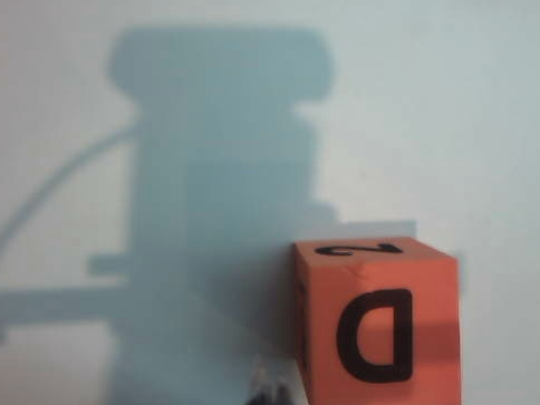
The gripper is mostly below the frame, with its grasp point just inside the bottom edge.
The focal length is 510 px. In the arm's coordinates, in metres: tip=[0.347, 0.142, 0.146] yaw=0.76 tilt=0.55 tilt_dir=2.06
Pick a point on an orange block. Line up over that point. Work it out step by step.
Orange block: pixel (375, 299)
Going straight down, the gripper lands at: (256, 282)
Gap right in the picture ≈ 0.037 m
Gap up in the picture ≈ 0.003 m
Picture right, in the arm's axes = (cos(yaw), sin(yaw)) = (cos(0.76), sin(0.76)) = (0.725, 0.689)
Picture up, in the arm's axes = (-sin(yaw), cos(yaw)) = (-0.689, 0.725)
Move = gap right × picture right + gap up × picture up = 0.037 × (0.725, 0.689) + 0.003 × (-0.689, 0.725) = (0.025, 0.028) m
Target = tip + move = (0.347, 0.142) + (0.025, 0.028) = (0.372, 0.170) m
Length of the move = √(0.025² + 0.028²) = 0.038 m
Lined up before the move (within 0.02 m)? 0.038 ≥ 0.02, so no
